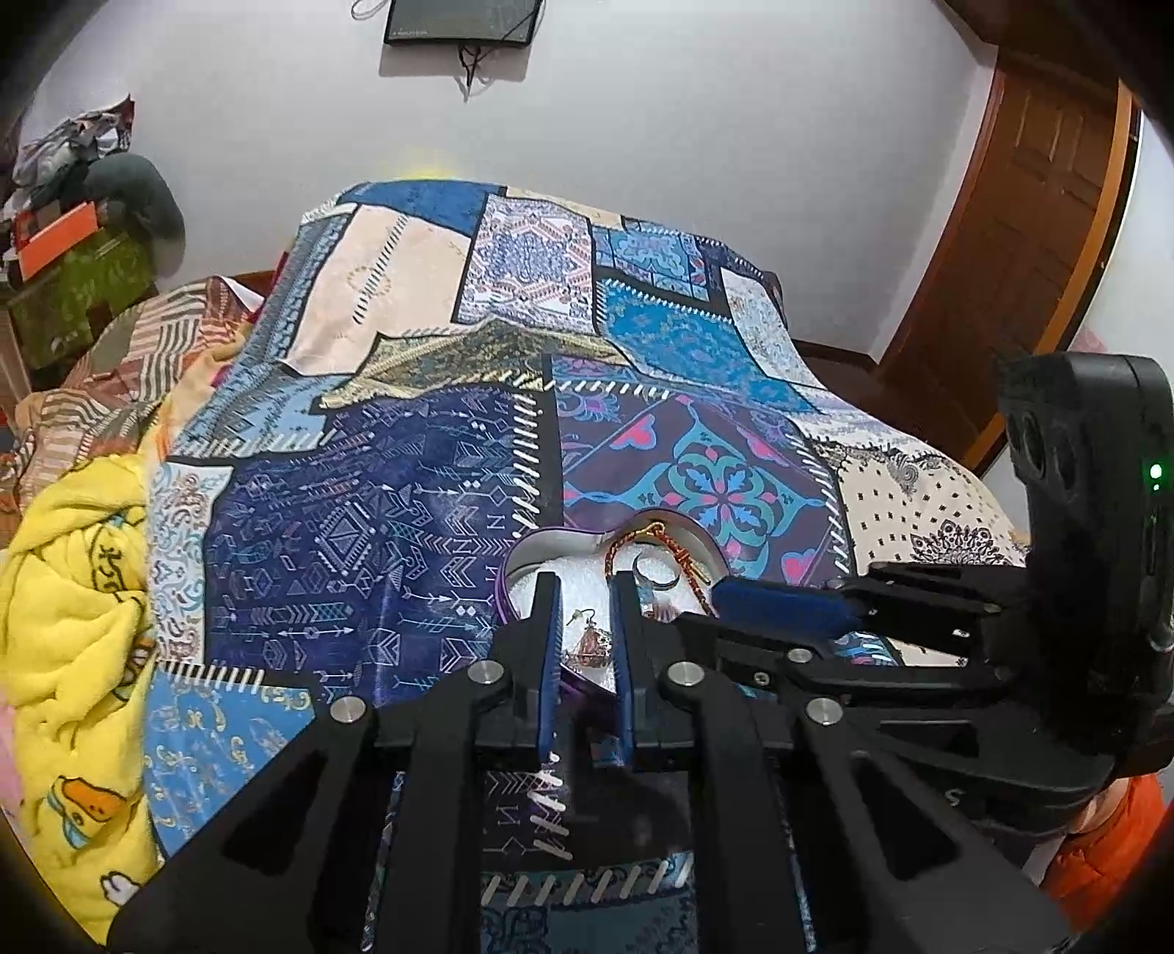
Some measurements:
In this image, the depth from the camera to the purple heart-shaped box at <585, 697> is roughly 0.146 metres.
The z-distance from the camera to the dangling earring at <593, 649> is 0.157 metres.
